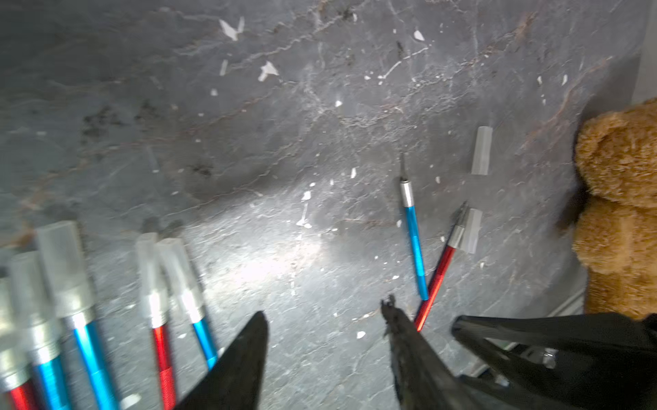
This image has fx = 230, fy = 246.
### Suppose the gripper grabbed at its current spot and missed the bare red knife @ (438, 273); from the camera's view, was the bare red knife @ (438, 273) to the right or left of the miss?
Right.

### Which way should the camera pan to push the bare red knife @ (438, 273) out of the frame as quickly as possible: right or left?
Left.

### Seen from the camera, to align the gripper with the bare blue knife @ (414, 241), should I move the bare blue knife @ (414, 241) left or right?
Left.

